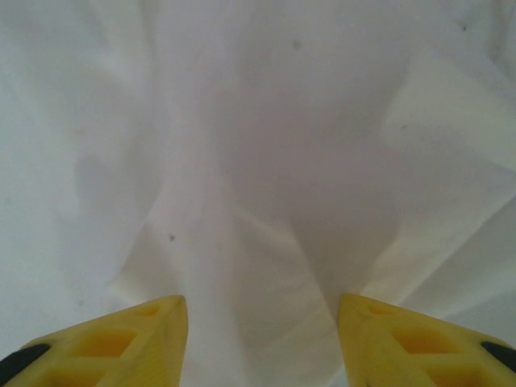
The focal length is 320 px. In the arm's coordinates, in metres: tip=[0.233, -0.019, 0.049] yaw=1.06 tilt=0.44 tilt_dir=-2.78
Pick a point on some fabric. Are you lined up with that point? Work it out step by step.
Fabric: pixel (260, 160)
Where the gripper would land: (288, 270)
Error right in the image ≈ -0.012 m
Error up in the image ≈ 0.042 m
Image right, in the arm's axes = (cos(yaw), sin(yaw)) = (cos(1.06), sin(1.06)) = (0.489, 0.872)
Image up, in the arm's axes = (-sin(yaw), cos(yaw)) = (-0.872, 0.489)
Move = error right * image right + error up * image up = -0.012 * (0.489, 0.872) + 0.042 * (-0.872, 0.489) = (-0.042, 0.010) m
New position = tip + move = (0.233, -0.019) + (-0.042, 0.010) = (0.191, -0.009) m
Distance to move = sqrt((-0.042)^2 + 0.010^2) = 0.043 m
Lined up (within 0.02 m)? 0.043 >= 0.02, so no
